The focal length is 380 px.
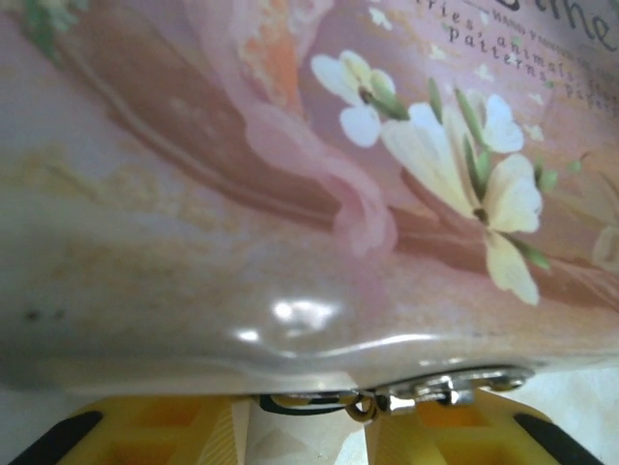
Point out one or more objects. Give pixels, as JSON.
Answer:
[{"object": "dark wire ring", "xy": [305, 402]}]

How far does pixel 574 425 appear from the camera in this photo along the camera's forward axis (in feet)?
0.542

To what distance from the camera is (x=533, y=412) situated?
0.066 m

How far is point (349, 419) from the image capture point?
12.0 centimetres

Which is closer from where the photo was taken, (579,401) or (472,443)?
(472,443)

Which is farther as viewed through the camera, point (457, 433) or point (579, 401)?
point (579, 401)

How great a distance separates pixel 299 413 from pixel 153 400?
0.171 feet

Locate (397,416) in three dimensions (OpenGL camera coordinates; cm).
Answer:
(1.6, -3.1, -6.4)

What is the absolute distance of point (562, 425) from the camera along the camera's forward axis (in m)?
0.162

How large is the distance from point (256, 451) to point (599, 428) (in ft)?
0.540

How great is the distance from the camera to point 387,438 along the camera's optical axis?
0.223 ft

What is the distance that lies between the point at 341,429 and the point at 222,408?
0.213ft

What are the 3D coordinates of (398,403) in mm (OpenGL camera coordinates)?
(17, -29, -66)

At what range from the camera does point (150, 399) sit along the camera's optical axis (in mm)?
70

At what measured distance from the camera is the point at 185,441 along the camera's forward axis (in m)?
0.057

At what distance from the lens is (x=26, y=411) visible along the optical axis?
85 mm

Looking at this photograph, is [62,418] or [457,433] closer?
[457,433]

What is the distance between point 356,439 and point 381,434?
0.053 m
